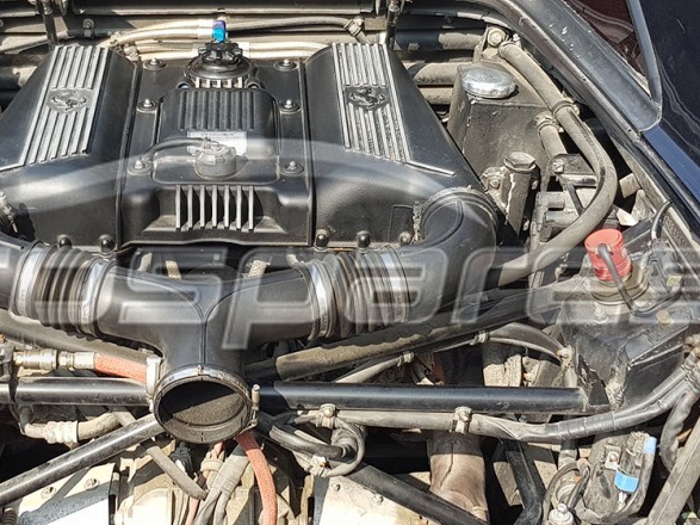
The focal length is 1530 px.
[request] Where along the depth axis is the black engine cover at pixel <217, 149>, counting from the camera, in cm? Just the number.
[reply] 190.1
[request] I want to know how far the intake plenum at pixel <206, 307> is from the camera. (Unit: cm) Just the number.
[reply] 167.7
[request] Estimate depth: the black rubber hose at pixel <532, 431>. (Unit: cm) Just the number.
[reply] 175.9
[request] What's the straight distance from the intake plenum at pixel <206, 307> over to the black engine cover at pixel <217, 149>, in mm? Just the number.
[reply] 296
